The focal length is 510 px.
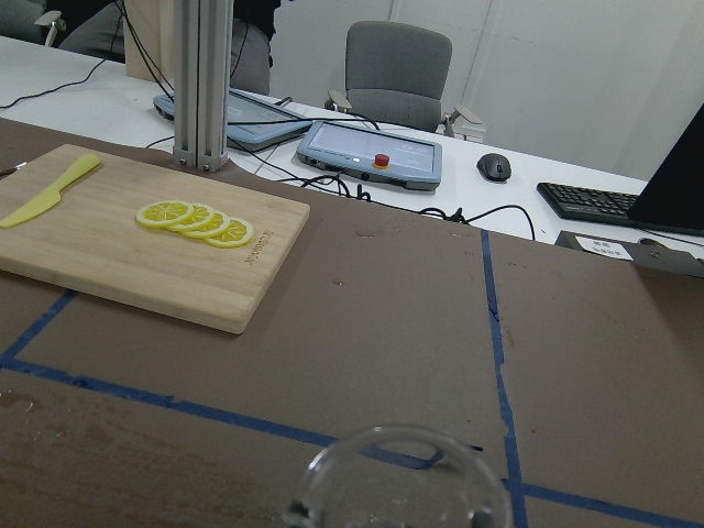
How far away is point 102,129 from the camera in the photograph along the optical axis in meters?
0.998

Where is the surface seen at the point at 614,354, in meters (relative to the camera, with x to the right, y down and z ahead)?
(0.269, 0.096, 0.525)

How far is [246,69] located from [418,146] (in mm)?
587

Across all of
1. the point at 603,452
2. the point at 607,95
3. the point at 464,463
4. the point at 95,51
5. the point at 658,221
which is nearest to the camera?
the point at 464,463

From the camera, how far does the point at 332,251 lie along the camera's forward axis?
1.937 feet

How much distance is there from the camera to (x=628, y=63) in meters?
2.287

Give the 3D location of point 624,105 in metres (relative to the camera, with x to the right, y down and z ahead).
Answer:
(1.270, -0.738, 2.382)

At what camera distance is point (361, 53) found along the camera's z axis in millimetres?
1950

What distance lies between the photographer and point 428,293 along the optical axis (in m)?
0.556

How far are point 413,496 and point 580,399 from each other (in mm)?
206

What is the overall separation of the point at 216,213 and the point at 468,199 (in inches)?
23.87

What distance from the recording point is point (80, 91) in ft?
3.752

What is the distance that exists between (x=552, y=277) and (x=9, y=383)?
1.856 ft

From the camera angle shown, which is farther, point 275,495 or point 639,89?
point 639,89

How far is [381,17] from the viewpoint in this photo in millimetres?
2319

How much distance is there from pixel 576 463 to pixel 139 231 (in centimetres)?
45.6

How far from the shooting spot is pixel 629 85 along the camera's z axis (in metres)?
2.333

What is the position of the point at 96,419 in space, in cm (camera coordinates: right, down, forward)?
(-18.1, 11.1, 35.7)

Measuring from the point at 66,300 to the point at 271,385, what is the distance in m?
0.201

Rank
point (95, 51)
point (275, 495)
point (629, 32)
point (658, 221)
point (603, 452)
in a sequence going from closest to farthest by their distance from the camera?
point (275, 495) → point (603, 452) → point (658, 221) → point (95, 51) → point (629, 32)

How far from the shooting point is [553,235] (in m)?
0.959

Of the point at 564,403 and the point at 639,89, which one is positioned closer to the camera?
the point at 564,403
